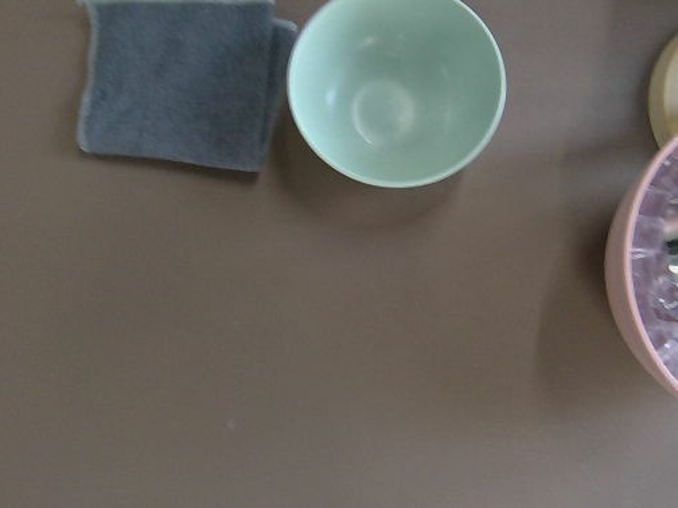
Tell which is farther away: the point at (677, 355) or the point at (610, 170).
the point at (610, 170)
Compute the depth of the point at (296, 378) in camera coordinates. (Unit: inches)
16.2 inches
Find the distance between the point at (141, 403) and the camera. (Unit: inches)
16.1 inches
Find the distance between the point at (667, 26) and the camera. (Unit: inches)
17.4 inches
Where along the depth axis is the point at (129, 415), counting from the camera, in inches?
16.1 inches
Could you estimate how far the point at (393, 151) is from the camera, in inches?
16.5 inches
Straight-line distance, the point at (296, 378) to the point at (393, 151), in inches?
6.5 inches
